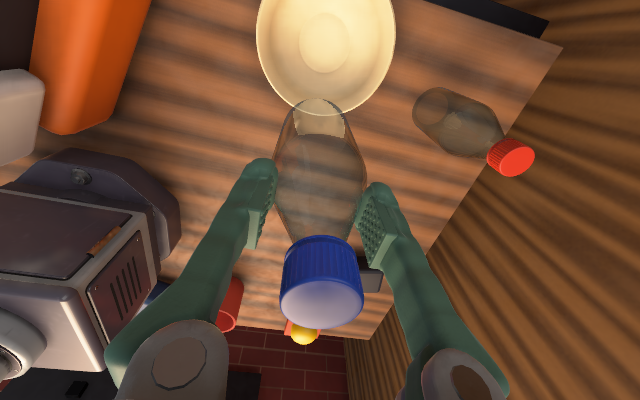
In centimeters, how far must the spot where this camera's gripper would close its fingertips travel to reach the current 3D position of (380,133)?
27.6

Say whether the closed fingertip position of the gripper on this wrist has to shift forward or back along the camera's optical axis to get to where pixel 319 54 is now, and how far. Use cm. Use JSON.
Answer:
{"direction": "forward", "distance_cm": 17.6}

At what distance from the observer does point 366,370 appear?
108.2 cm

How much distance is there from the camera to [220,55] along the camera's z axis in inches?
12.46

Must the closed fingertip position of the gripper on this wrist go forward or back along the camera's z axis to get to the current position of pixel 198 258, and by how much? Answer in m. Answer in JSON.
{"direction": "back", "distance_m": 0.064}

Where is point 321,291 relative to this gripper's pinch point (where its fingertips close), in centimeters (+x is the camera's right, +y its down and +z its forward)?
(0.1, 3.0, -5.9)

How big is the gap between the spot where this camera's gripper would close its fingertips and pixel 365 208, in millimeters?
26

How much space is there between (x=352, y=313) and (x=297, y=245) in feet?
0.097

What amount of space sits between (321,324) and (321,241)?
28 millimetres

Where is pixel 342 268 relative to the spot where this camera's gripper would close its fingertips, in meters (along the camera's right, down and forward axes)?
(0.008, 0.024, -0.057)

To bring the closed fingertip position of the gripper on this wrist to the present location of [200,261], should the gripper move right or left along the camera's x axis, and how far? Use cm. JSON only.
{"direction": "left", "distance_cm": 3.3}

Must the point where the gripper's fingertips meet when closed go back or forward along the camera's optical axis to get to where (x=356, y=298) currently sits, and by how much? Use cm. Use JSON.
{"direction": "back", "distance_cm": 5.7}

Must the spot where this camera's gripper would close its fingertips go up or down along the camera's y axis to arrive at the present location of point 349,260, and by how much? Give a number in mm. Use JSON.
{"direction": "down", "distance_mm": 23}

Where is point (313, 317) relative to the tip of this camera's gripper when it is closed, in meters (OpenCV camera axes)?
(-0.001, 0.042, -0.052)

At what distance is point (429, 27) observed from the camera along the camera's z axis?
30.5 centimetres

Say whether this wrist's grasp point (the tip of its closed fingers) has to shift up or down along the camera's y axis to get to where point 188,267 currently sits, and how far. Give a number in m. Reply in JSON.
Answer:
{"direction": "down", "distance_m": 0.021}

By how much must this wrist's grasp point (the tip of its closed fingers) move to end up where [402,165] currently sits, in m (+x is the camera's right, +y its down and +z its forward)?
(0.135, -0.054, 0.271)

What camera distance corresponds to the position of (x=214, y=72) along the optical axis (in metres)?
0.327

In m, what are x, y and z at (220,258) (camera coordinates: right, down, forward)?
(-0.030, 0.017, 0.074)

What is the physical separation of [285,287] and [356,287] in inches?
0.87
